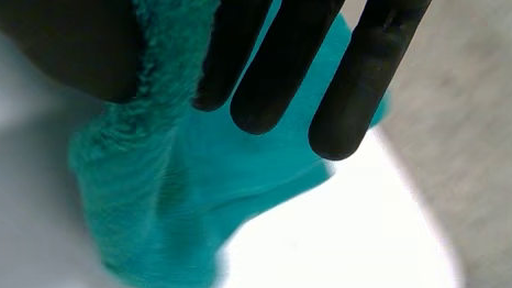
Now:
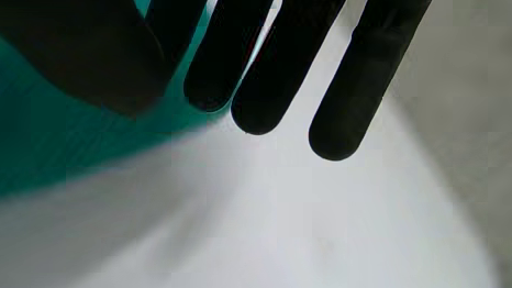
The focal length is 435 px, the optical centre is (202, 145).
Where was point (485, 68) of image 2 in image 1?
[449, 73]
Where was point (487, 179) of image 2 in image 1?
[451, 182]
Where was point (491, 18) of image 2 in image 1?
[455, 23]
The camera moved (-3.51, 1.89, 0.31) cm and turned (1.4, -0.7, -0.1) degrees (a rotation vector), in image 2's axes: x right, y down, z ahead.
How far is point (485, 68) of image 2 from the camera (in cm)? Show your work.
In image 1: (449, 73)
Lens distortion: small
With the camera's turn undone = (449, 73) rotated by (-1.4, 0.7, 0.1) degrees = (455, 84)
Shift in x = 455 - 485 = -30 px
Pixels from centre = 455 - 202 = 253 px
Depth = (focal length * move right - pixels from centre * move ahead) / shift = (435 * (-3.51) - 253 * 0.31) / (-30) = (-1526.85 - 78.43) / (-30) = -1605.28 / (-30) = 53.5 cm
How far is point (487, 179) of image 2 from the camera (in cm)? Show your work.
In image 1: (451, 182)
Lens distortion: small
With the camera's turn undone = (451, 182) rotated by (-1.4, 0.7, 0.1) degrees = (459, 193)
Shift in x = 459 - 487 = -28 px
Pixels from centre = 459 - 202 = 257 px
Depth = (focal length * move right - pixels from centre * move ahead) / shift = (435 * (-3.51) - 257 * 0.31) / (-28) = (-1526.85 - 79.67) / (-28) = -1606.52 / (-28) = 57.4 cm
